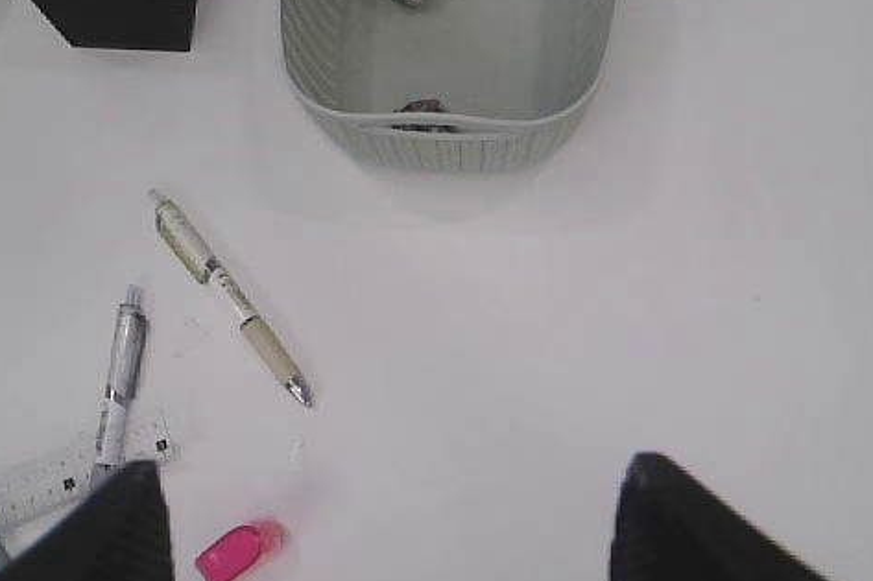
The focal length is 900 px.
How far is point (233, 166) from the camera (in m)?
0.502
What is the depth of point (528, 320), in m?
0.465
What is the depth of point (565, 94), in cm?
46.8
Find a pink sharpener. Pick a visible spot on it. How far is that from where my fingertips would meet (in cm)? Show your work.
Where the fingertips would meet: pixel (385, 483), depth ~ 12.1 cm
Pink sharpener: pixel (246, 545), depth ~ 41.6 cm
Ahead = object depth - fingertip depth = 41.6 - 12.1 = 29.5 cm
Right of the fingertips ~ -6.7 cm
Down from the fingertips ~ 9.0 cm
Straight-line distance = sqrt(ahead**2 + right**2 + down**2) = sqrt(29.5**2 + (-6.7)**2 + 9.0**2) = 31.6 cm
